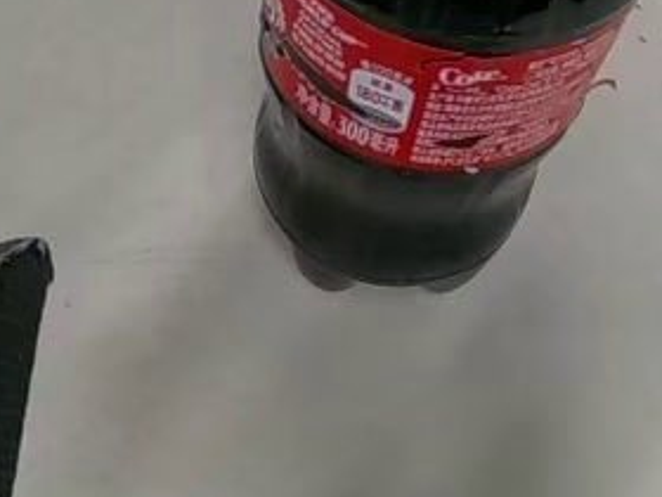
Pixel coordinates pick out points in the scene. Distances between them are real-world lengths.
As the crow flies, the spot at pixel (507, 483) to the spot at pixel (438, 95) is 86 millimetres.
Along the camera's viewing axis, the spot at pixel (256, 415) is 192 millimetres out.
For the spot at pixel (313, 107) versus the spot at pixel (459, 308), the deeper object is the spot at pixel (459, 308).
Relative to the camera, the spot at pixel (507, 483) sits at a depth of 189 millimetres.
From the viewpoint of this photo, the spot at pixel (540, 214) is 217 millimetres away.
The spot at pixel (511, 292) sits 208 millimetres from the camera.
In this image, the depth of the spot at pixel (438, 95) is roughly 142 millimetres.
